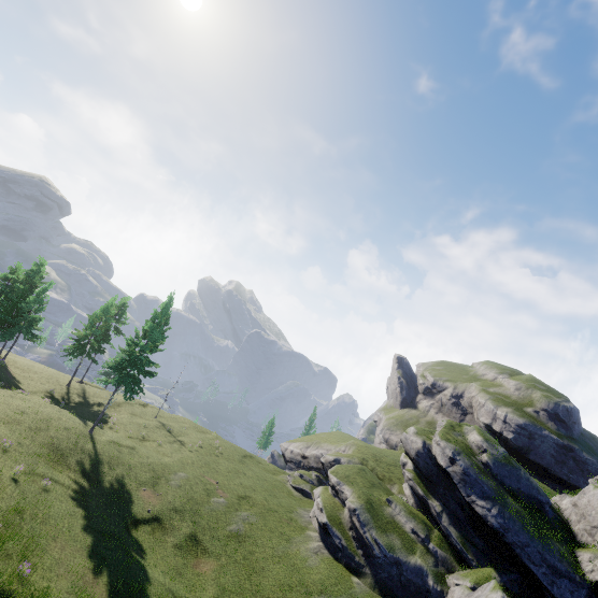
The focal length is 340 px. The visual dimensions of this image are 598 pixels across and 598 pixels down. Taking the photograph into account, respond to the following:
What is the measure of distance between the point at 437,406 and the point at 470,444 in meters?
32.4

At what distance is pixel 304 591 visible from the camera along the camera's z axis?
89.3ft

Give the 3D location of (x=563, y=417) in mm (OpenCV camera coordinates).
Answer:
(40682, 18299, 52323)

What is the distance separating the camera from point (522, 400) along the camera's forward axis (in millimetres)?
56360

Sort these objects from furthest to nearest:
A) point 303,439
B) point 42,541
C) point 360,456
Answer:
point 303,439
point 360,456
point 42,541

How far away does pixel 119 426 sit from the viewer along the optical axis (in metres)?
42.2

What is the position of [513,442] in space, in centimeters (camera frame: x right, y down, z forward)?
(3092, 2064, 4928)

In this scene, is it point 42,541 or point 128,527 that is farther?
point 128,527

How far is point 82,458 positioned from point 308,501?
25.3 metres

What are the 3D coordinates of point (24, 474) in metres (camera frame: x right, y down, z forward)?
(-18.08, 11.62, 23.90)

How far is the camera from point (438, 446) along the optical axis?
34.4m

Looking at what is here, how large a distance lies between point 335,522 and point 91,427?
81.6 ft

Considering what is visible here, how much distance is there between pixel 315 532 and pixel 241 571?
9.68 metres

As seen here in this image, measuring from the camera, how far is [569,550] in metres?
27.3

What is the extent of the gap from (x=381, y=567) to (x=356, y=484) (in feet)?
25.2

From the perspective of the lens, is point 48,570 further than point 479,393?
No

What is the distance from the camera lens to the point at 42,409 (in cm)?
3330

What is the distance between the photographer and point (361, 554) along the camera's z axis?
31.1 meters

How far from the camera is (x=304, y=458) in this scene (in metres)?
54.1

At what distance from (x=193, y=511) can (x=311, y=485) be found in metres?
18.4

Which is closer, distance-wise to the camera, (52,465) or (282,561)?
(52,465)

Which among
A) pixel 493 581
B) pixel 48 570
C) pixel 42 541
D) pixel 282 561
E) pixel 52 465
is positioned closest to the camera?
pixel 48 570

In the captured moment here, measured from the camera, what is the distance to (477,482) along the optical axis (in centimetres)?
3085
